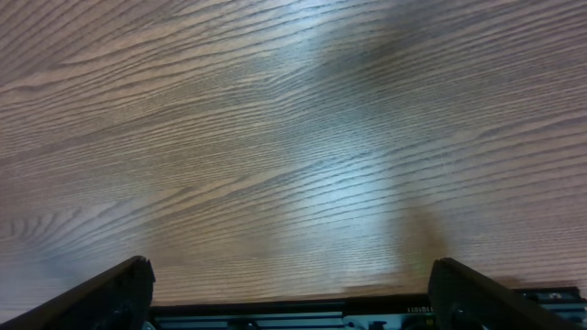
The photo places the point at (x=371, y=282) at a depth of 14.3 in.
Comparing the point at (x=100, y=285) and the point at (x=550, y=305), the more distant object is the point at (x=550, y=305).
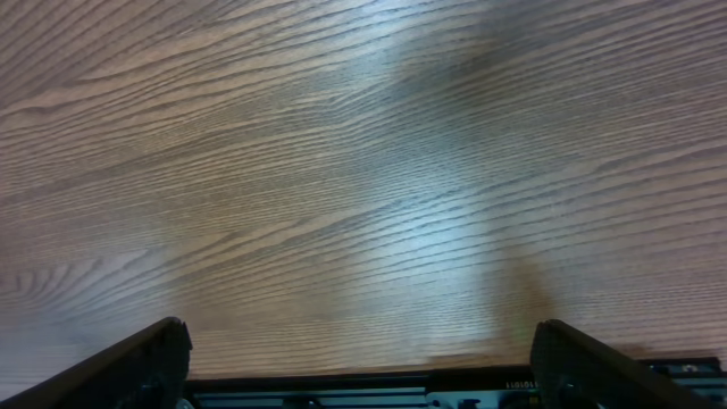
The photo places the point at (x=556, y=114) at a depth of 9.4 in.
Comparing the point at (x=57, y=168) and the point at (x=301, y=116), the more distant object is the point at (x=57, y=168).
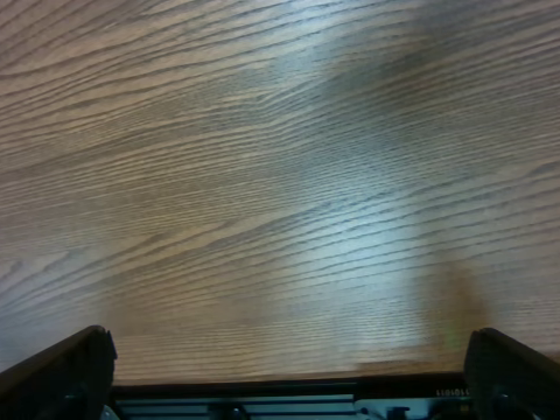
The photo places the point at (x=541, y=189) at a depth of 9.9 in.
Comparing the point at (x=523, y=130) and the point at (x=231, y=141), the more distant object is the point at (x=231, y=141).
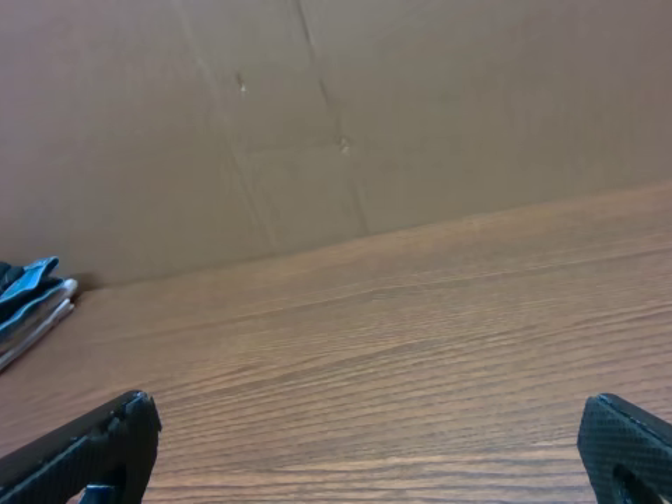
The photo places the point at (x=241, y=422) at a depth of 15.1 in.
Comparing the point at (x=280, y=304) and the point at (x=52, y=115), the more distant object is the point at (x=52, y=115).
